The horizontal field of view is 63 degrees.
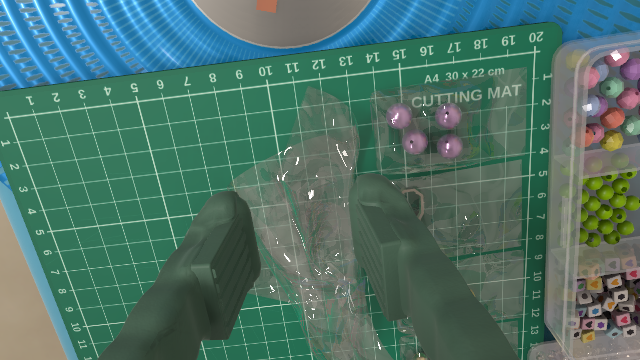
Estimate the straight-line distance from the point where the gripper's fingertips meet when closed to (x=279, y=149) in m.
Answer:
0.04

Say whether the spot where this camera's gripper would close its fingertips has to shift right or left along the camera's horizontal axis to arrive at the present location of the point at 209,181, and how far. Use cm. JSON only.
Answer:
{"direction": "left", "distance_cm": 3.9}

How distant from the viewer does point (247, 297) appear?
0.768 feet

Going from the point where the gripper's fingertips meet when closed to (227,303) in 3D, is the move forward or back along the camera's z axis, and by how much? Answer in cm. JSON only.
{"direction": "back", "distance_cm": 2.9}

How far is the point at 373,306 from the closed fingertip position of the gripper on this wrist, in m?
0.08

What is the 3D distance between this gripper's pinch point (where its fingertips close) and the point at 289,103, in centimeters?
5.1

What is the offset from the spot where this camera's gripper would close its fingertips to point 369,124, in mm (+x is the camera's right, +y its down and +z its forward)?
(25, -38, 27)

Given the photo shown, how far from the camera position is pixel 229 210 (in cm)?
16.1

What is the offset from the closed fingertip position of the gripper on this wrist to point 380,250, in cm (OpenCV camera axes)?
(2.1, 0.2, -4.0)

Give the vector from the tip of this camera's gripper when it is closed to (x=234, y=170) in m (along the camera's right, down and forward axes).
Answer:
(-0.029, -0.020, 0.034)

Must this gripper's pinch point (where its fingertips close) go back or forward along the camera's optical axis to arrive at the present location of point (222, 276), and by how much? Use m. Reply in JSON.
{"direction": "back", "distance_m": 0.033}

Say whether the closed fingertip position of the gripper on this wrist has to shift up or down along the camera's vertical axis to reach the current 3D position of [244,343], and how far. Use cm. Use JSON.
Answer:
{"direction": "down", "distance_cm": 6.0}

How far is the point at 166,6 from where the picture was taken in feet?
0.61

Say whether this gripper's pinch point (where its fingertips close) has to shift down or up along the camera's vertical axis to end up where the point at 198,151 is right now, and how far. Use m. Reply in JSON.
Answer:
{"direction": "up", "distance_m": 0.028}

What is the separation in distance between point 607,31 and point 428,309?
0.457 ft

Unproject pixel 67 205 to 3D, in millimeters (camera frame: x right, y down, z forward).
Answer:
(-104, 11, 215)

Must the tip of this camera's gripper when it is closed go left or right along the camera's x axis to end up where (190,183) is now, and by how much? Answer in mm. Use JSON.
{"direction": "left", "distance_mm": 47}

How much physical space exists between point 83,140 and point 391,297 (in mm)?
136

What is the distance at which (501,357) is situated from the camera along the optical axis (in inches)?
3.81
